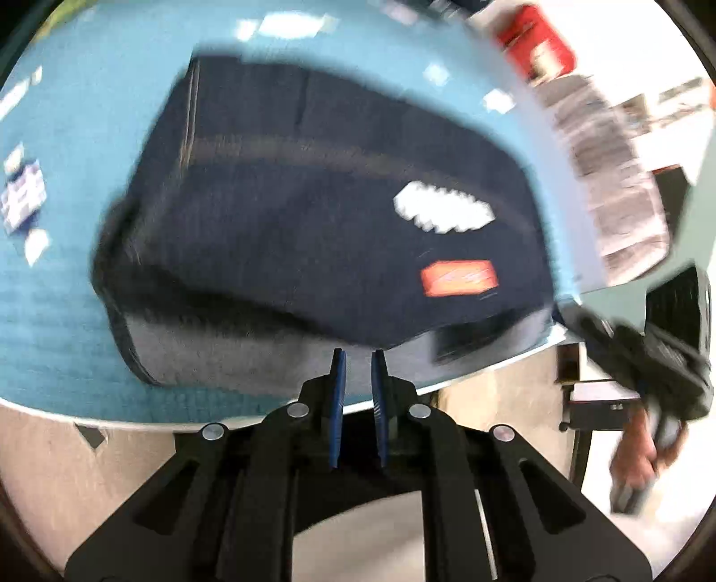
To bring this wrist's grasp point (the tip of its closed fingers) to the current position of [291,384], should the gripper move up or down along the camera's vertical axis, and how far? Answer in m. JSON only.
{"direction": "down", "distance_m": 0.033}

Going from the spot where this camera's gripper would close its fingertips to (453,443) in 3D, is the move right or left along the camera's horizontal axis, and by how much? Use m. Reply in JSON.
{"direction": "right", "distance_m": 0.026}

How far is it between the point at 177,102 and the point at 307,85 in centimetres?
14.8

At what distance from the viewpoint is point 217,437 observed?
2.50 inches

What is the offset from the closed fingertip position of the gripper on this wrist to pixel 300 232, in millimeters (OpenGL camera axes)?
(-46, 81, -76)

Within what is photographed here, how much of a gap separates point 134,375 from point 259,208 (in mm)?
162

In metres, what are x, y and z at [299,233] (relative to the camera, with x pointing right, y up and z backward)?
(-0.047, 0.046, -0.206)

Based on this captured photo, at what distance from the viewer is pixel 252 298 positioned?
18.5 cm

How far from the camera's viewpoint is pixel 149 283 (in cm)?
15.3

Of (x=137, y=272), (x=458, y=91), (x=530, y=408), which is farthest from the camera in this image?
(x=530, y=408)

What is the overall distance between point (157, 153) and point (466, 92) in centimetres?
50.3

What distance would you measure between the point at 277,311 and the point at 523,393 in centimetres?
157.8

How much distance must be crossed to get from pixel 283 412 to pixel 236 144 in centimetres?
22.6

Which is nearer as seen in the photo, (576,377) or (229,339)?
(229,339)

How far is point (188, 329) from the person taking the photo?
16.4 cm

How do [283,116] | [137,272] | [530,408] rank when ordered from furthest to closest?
[530,408] → [283,116] → [137,272]

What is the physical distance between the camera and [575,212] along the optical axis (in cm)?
42.8

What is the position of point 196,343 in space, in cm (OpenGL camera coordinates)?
(-11.4, -3.6, -16.6)

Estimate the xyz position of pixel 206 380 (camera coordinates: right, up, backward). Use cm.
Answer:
(-10.9, -6.3, -16.6)

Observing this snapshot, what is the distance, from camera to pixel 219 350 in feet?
0.565

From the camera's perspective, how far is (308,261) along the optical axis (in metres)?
0.205

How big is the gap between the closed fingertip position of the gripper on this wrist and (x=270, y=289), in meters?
0.096

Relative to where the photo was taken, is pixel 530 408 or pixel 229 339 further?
pixel 530 408

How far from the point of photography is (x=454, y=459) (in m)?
0.058

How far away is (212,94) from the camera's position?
0.655 feet

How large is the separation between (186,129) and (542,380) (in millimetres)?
1939
